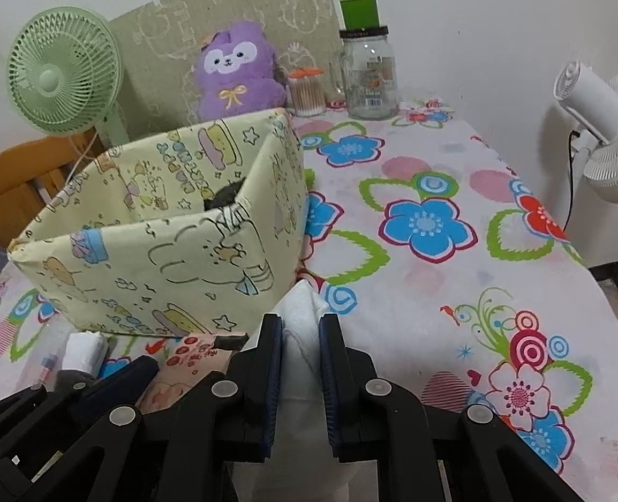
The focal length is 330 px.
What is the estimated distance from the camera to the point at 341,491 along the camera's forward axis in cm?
10.2

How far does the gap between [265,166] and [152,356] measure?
15.1cm

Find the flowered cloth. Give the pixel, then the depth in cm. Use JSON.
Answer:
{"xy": [461, 174], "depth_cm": 31.0}

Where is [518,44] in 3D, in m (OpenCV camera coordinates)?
(0.426, -0.409, 0.466)

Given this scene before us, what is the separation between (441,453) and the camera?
0.066 meters

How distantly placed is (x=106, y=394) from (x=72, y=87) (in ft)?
1.456

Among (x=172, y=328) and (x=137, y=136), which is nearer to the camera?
(x=172, y=328)

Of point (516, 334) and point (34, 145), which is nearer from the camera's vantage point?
point (516, 334)

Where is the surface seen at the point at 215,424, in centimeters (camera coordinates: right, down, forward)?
(-2.1, 4.0, 6.7)

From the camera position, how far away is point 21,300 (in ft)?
0.918

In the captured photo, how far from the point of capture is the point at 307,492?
9.7 cm

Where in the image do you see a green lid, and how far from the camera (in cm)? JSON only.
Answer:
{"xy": [360, 13], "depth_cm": 36.4}

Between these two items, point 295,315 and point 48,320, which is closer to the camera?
point 295,315

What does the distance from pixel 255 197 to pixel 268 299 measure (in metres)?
0.054

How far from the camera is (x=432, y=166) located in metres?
0.331

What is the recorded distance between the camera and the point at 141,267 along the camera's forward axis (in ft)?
0.524

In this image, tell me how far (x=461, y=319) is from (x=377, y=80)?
366mm

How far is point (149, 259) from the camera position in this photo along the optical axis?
0.507ft

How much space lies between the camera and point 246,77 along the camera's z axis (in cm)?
44.7
